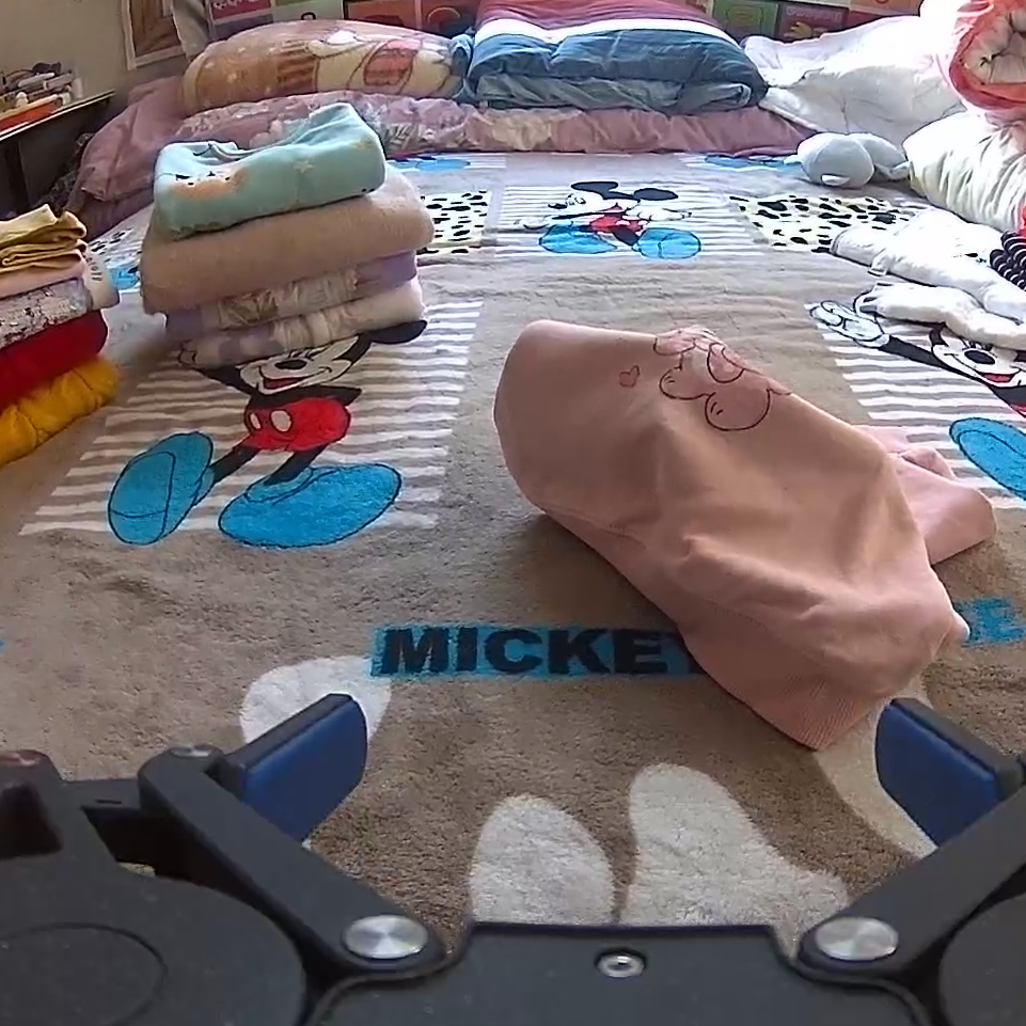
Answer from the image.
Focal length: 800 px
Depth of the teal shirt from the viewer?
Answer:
~529 mm.
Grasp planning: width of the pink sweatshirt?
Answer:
~124 mm.
